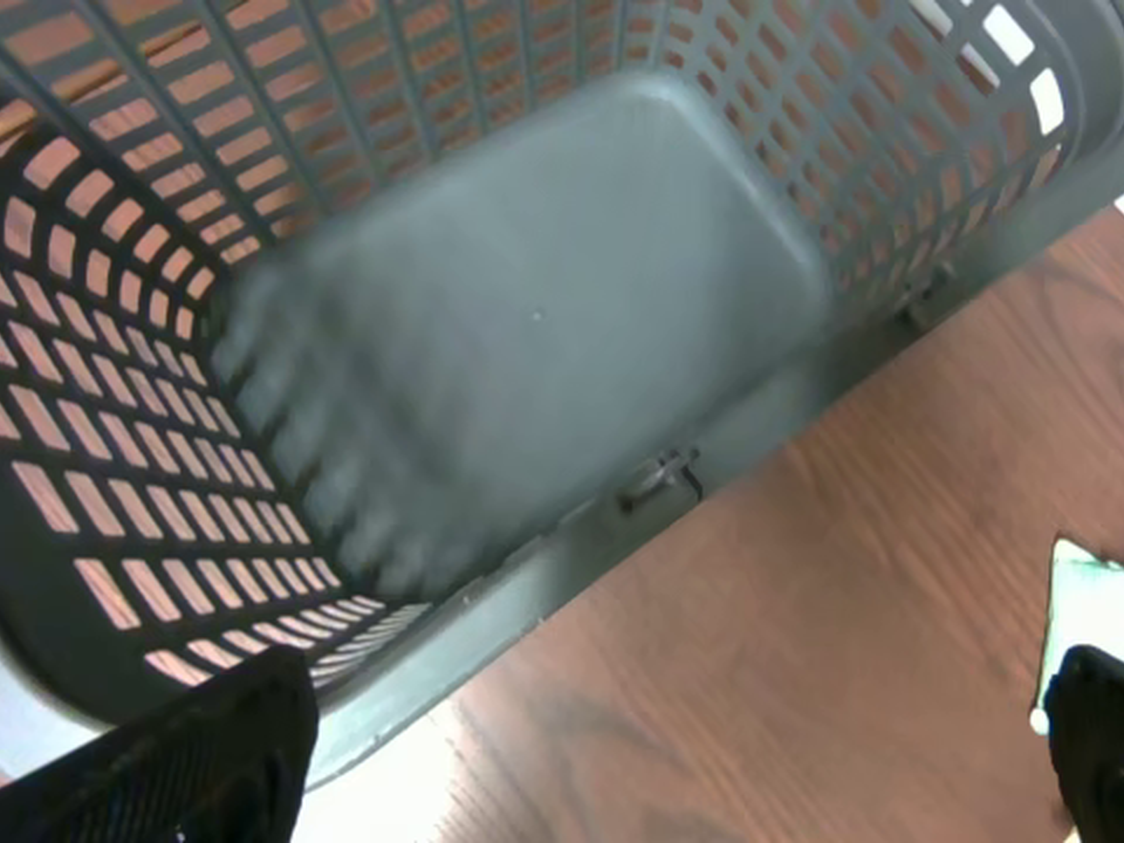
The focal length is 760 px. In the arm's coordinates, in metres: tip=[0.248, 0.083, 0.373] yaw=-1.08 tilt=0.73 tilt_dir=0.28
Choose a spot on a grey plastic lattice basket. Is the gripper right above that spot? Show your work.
Grey plastic lattice basket: pixel (329, 408)
Where the gripper would land: (556, 632)
Gap right in the image ≈ -0.139 m
Gap up in the image ≈ 0.124 m
Image right, in the arm's axes = (cos(yaw), sin(yaw)) = (cos(-1.08), sin(-1.08)) = (0.471, -0.882)
Image up, in the arm's axes = (-sin(yaw), cos(yaw)) = (0.882, 0.471)
Move = gap right * image right + gap up * image up = -0.139 * (0.471, -0.882) + 0.124 * (0.882, 0.471) = (0.044, 0.181) m
Goal = tip + move = (0.248, 0.083) + (0.044, 0.181) = (0.292, 0.264) m
Length of the move = sqrt(0.044^2 + 0.181^2) = 0.186 m
Lined up (within 0.02 m)? 0.186 >= 0.02, so no
